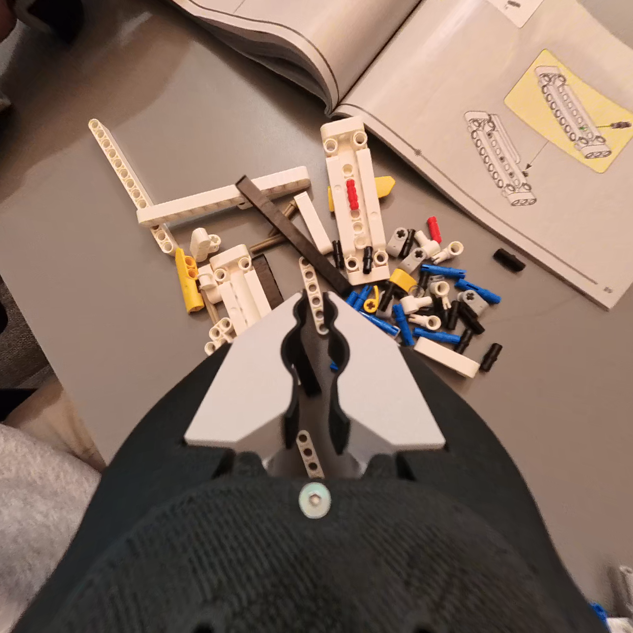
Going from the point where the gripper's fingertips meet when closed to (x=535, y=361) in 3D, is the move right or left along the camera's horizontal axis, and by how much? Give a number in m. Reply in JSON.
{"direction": "right", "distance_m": 0.119}

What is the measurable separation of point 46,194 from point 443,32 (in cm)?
26.4

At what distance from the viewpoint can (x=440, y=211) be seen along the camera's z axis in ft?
0.507

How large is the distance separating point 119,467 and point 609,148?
10.05 inches

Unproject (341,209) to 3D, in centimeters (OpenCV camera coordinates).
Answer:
(1.3, -5.9, 14.6)

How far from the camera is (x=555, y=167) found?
14.8cm

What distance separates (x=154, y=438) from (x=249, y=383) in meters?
0.026

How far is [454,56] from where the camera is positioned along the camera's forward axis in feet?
0.485

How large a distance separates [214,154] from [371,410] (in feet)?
0.591

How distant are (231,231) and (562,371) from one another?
203 millimetres

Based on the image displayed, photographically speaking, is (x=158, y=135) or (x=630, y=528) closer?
(x=630, y=528)

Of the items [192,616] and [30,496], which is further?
[30,496]

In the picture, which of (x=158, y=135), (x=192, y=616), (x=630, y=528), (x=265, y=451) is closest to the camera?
(x=192, y=616)

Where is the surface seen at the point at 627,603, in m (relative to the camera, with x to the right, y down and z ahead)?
(0.145, 0.134, 0.124)

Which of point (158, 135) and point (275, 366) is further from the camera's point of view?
point (158, 135)

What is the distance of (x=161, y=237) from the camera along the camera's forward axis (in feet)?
0.535

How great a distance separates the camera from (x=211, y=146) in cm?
16.9

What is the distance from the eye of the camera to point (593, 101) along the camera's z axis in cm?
14.8

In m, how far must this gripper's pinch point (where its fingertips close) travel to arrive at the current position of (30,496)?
0.252

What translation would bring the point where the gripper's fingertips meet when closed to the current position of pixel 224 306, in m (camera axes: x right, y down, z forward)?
(-0.056, 0.008, 0.010)

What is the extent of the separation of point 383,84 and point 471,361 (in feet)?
0.522

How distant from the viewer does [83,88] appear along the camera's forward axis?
0.180 meters

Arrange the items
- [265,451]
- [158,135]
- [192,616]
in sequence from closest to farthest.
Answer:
1. [192,616]
2. [265,451]
3. [158,135]

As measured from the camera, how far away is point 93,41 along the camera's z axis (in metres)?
0.182

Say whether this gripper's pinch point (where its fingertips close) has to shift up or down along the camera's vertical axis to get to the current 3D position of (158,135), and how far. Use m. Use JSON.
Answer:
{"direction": "up", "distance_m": 0.104}

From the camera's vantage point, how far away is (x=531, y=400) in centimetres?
14.2

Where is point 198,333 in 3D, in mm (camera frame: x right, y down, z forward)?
(-72, 10, 162)
